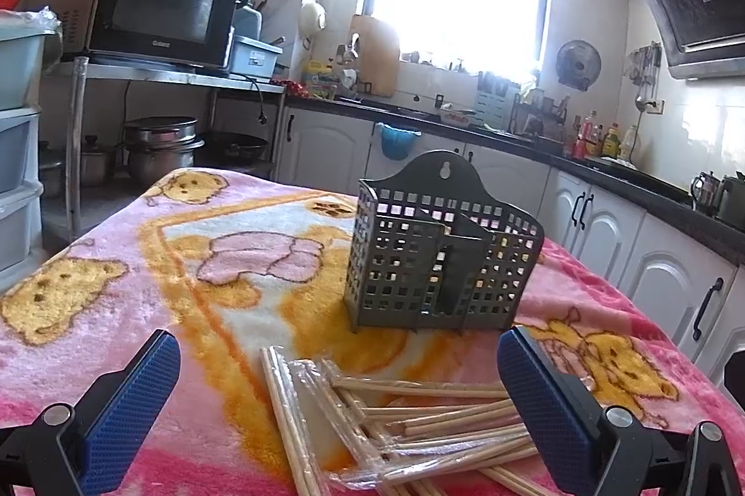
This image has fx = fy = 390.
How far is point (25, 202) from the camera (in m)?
0.584
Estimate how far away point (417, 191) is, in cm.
37.8
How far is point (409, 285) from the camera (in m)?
0.333
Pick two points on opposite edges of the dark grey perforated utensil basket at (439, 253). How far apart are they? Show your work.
Physical size ≈ 17.4 cm
Edges: (443, 328), (445, 150)
Size in pixels = √((445 − 443)² + (328 − 150)²) = 178 px
